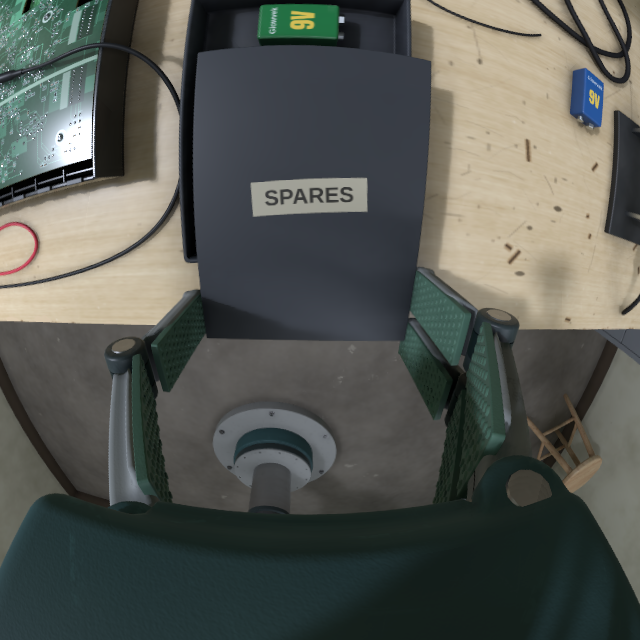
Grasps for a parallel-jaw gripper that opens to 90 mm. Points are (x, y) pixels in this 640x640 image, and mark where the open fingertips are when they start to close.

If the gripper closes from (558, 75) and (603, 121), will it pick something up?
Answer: Yes

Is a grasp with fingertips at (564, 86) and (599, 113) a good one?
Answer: Yes

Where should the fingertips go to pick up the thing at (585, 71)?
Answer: [[568, 57], [588, 143]]

